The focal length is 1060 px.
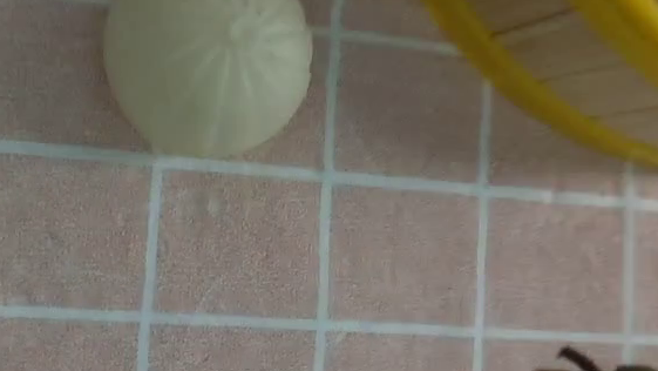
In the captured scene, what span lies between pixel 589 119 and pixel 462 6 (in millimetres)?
47

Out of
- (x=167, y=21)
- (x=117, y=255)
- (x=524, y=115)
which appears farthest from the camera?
(x=524, y=115)

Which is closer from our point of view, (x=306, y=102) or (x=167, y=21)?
(x=167, y=21)

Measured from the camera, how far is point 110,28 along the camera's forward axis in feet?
0.81

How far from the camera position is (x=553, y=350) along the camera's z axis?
0.31 m

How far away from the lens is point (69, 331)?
0.25 m

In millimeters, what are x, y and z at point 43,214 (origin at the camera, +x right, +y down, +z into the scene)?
(-69, 7, 251)

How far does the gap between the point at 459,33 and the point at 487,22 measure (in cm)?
1.1

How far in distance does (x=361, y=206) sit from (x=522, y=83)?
0.180 feet

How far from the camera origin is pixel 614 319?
31.8cm

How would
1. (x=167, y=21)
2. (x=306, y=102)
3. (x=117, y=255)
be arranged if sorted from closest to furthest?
(x=167, y=21) < (x=117, y=255) < (x=306, y=102)

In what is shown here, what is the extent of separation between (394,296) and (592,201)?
6.8 centimetres

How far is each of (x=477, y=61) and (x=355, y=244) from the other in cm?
6.2

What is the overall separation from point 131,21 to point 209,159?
45 millimetres

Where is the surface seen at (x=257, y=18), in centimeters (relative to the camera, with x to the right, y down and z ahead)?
(-1.6, -3.7, 23.5)

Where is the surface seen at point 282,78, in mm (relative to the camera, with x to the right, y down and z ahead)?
(-10, -24, 238)

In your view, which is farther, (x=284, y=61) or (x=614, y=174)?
(x=614, y=174)

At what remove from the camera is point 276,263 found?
0.904 feet

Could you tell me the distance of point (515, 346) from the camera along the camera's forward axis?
30.4 cm

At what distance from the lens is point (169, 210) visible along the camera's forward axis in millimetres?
265

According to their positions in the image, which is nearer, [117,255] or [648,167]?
[117,255]

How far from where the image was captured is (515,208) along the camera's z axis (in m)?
0.31

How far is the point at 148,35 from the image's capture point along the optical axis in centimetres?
23.9
